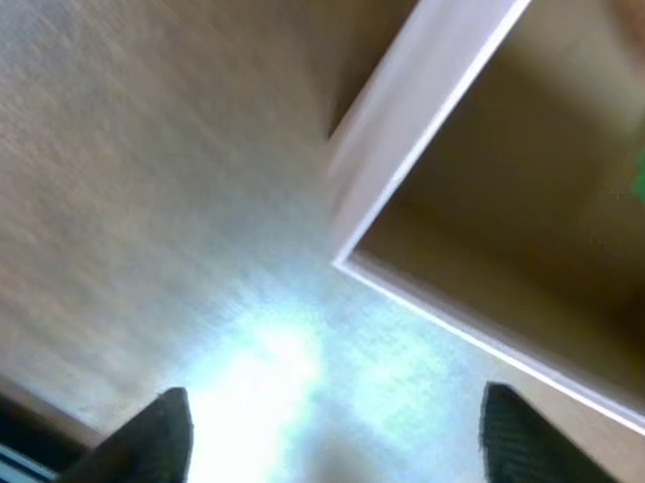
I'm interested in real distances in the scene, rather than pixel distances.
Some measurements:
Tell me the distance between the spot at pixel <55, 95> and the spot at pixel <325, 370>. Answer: approx. 19.8 cm
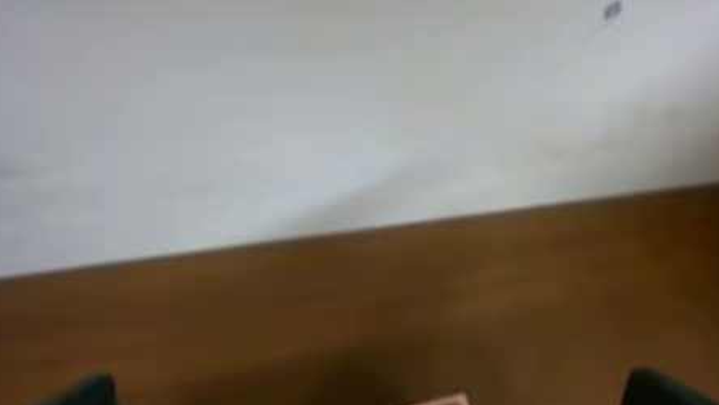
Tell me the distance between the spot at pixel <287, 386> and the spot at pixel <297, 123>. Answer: approx. 27.6 cm
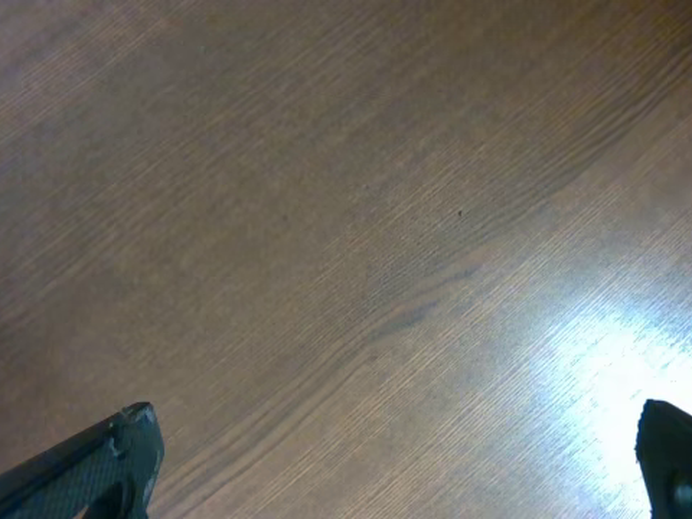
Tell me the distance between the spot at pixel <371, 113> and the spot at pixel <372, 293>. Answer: approx. 13.3 cm
